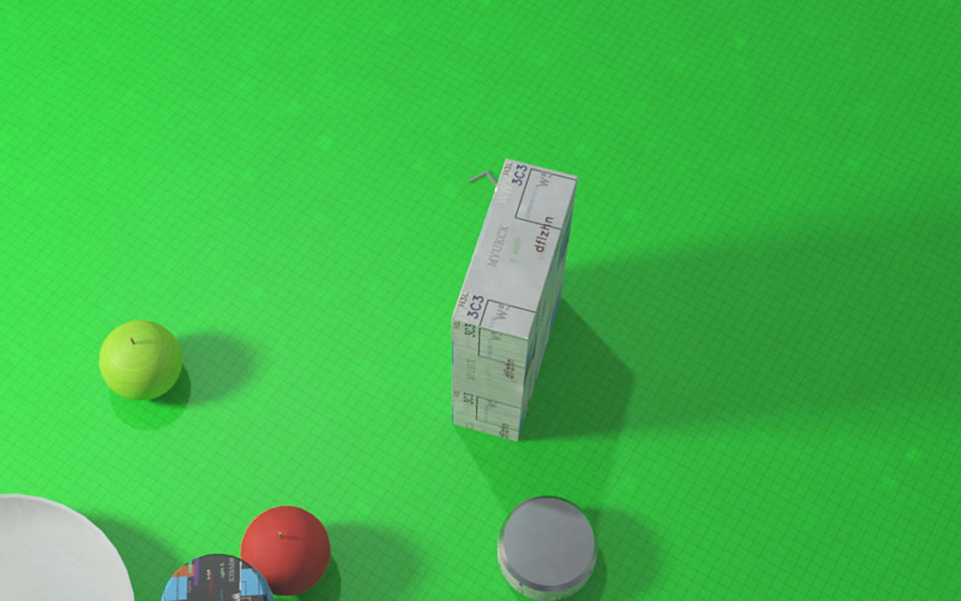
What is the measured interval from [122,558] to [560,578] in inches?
14.87

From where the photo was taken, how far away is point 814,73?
1460 mm

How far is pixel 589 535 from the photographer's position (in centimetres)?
117.9

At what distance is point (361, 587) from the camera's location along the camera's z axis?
46.85 inches

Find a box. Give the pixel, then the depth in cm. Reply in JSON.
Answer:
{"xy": [510, 298], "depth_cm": 109.1}

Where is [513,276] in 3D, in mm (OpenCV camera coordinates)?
(26, -19, 1101)

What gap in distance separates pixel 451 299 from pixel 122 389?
0.315 metres

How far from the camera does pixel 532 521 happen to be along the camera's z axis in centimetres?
118.4

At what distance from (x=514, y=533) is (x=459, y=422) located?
0.125m

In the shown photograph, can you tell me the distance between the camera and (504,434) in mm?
1250

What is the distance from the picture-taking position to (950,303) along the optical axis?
1332 millimetres

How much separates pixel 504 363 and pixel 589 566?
0.631 ft

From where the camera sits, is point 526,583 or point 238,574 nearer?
point 238,574

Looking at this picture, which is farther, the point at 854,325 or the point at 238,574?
the point at 854,325

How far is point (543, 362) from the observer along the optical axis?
129.5 cm

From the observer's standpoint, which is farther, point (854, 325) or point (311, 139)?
point (311, 139)

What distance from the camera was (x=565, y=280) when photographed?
4.386 feet

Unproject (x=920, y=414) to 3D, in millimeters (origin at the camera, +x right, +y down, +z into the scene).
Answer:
(404, 104, 1276)
